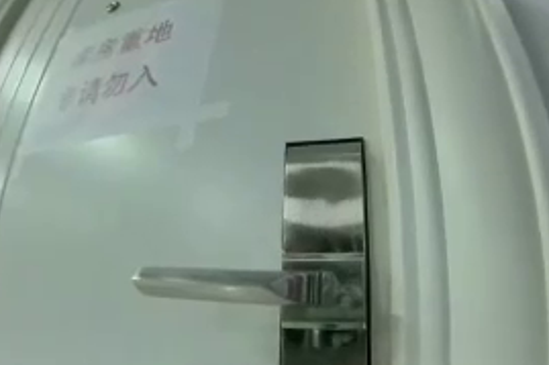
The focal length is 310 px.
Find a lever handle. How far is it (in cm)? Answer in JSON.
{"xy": [198, 284], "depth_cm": 19.0}
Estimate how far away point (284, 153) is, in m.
0.267
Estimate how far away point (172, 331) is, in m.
0.249
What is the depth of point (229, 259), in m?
0.253
